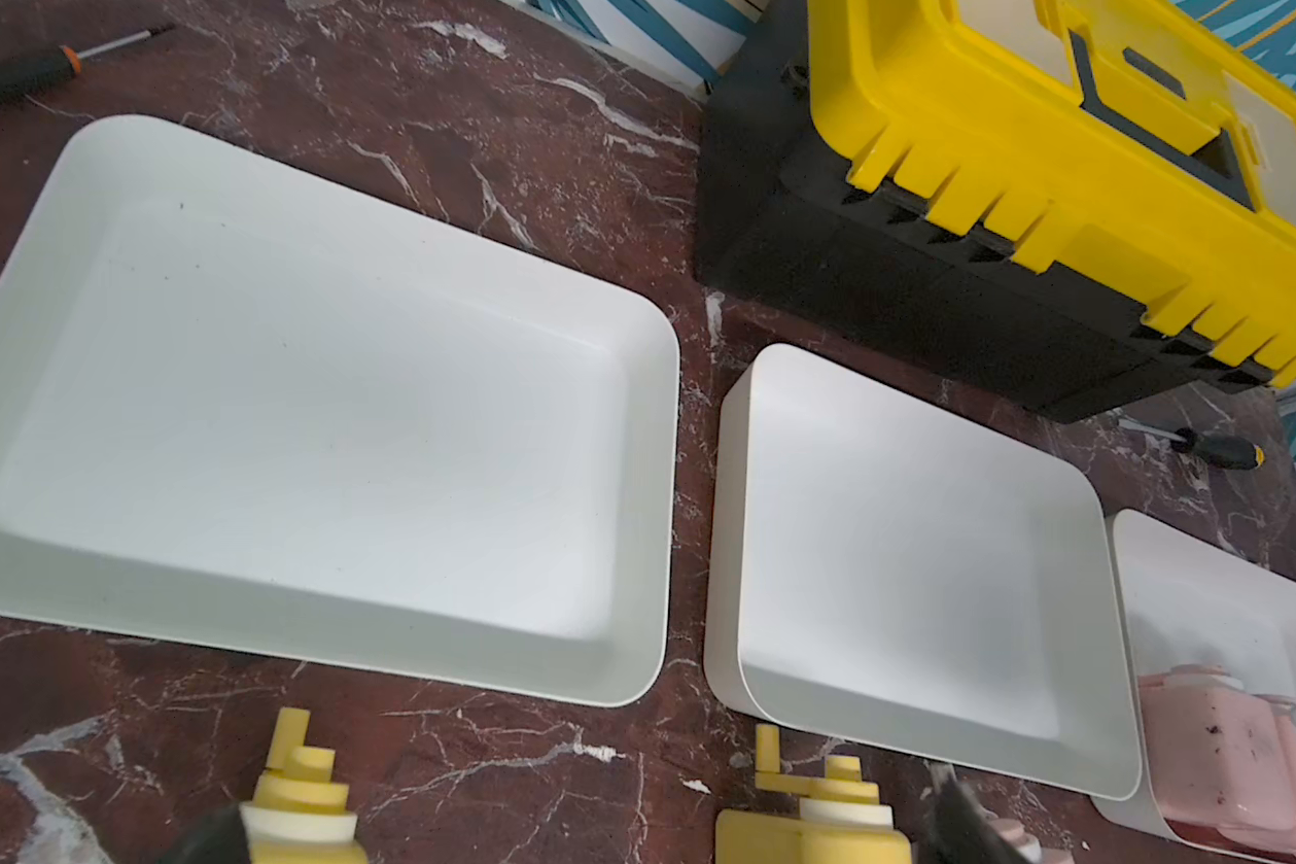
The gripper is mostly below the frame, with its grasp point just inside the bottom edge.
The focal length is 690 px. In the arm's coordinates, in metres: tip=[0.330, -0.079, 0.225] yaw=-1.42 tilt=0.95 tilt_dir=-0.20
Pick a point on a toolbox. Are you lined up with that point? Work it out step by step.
Toolbox: at (1011, 176)
Going straight down, the gripper lands at: (350, 783)
Offset right in the picture ≈ 0.232 m
Offset up in the picture ≈ 0.231 m
Picture right, in the arm's axes = (cos(yaw), sin(yaw)) = (cos(-1.42), sin(-1.42)) = (0.150, -0.989)
Picture up, in the arm's axes = (-sin(yaw), cos(yaw)) = (0.989, 0.150)
Move = offset right * picture right + offset up * picture up = 0.232 * (0.150, -0.989) + 0.231 * (0.989, 0.150) = (0.263, -0.195) m
Target = tip + move = (0.330, -0.079) + (0.263, -0.195) = (0.593, -0.274) m
Length of the move = sqrt(0.263^2 + (-0.195)^2) = 0.327 m
Lined up (within 0.02 m)? 0.327 >= 0.02, so no
